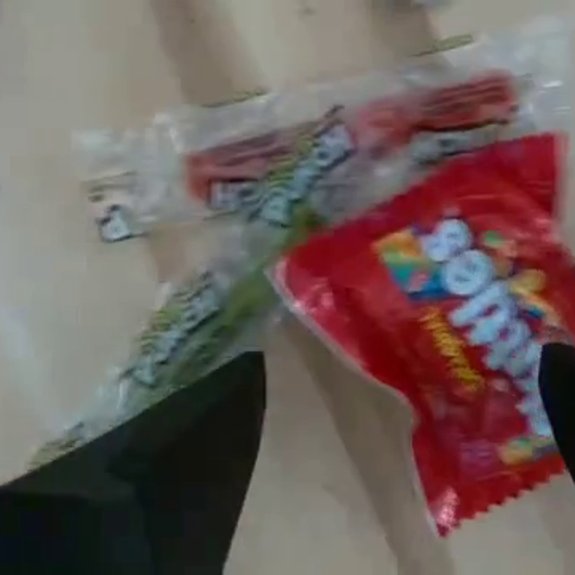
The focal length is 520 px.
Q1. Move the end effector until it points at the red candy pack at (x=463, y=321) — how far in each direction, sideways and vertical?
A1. 1.2cm right / 1.2cm up

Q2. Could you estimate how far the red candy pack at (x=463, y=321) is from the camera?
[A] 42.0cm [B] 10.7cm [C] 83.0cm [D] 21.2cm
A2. B

